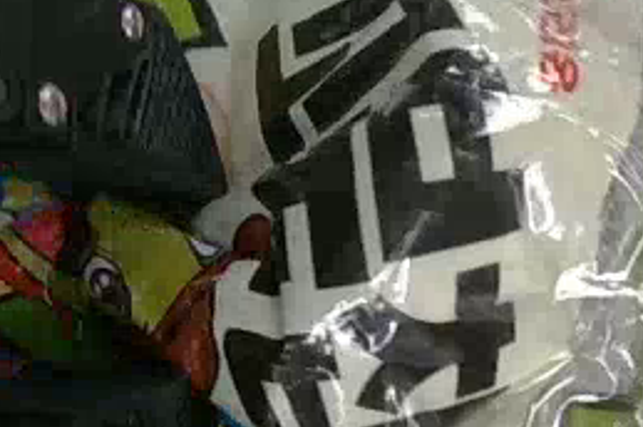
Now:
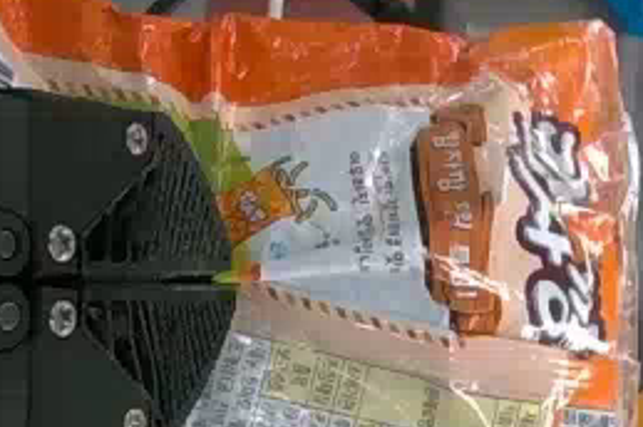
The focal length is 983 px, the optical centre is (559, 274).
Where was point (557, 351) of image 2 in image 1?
out of view
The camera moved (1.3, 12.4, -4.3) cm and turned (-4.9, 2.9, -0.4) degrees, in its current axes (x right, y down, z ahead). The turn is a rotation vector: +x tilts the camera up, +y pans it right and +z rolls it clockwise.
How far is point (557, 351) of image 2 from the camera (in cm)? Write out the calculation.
Match in image 1: out of view, so can't triangulate
Depth ≈ 19.8 cm
